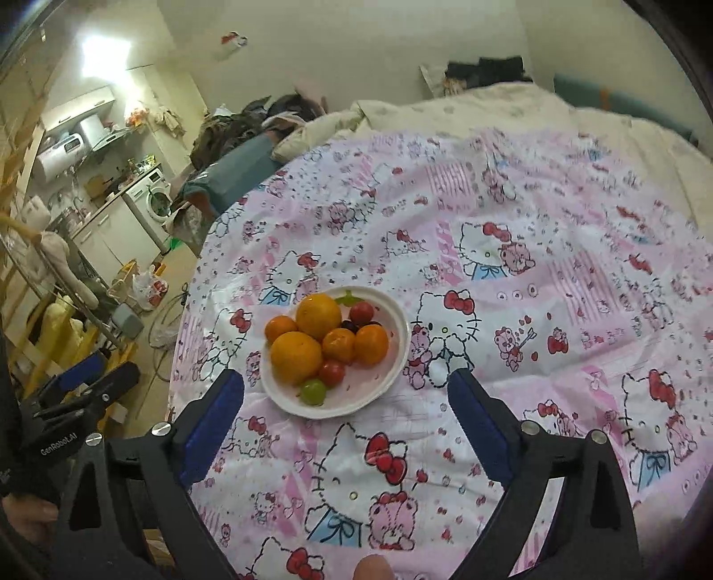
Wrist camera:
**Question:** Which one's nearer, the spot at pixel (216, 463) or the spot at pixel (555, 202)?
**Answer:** spot at pixel (216, 463)

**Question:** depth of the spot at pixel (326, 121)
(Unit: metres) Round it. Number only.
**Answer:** 0.89

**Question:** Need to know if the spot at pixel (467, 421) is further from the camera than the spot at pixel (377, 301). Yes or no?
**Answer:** no

